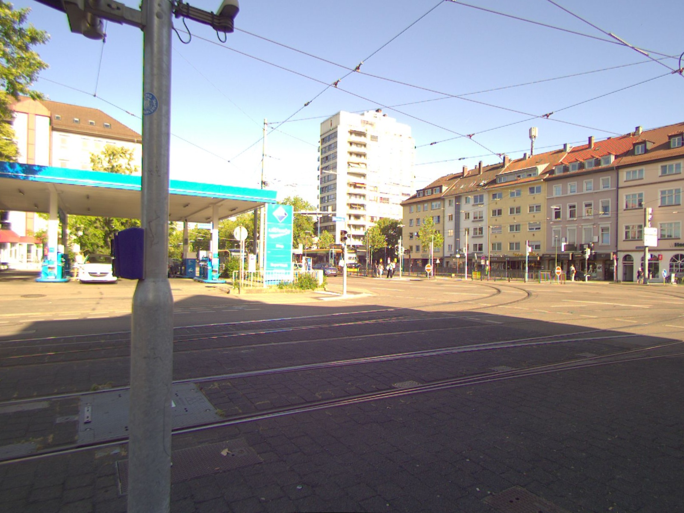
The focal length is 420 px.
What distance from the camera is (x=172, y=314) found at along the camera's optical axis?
10544 mm

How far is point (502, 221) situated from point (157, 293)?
6421cm

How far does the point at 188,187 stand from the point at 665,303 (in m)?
21.3

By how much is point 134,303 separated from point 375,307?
784 cm

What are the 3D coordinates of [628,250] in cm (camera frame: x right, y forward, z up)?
(3635, 5404, 70)

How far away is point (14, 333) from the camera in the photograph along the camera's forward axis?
24.0 ft

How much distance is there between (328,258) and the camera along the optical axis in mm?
53187

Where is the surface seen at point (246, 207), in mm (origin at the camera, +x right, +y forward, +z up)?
(-6448, 28263, 3154)

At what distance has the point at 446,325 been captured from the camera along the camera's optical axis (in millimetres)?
9131

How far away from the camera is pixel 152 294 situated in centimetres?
1548

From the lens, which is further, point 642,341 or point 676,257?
point 676,257

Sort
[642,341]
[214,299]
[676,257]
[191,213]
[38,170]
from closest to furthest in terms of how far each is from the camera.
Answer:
1. [642,341]
2. [214,299]
3. [38,170]
4. [191,213]
5. [676,257]

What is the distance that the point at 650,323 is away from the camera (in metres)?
9.83

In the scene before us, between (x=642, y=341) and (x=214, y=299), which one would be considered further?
(x=214, y=299)

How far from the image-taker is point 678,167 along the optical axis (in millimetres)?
49572

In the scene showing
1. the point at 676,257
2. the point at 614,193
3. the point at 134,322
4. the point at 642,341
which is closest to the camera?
the point at 642,341

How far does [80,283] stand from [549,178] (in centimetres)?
6286

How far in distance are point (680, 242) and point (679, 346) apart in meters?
54.0

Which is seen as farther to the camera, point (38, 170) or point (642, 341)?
point (38, 170)

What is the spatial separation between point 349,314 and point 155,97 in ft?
29.9

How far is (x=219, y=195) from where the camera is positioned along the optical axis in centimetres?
2274

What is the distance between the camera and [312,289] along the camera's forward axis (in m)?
19.6

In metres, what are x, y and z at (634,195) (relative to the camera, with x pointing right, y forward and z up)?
(39.71, 57.75, 7.91)
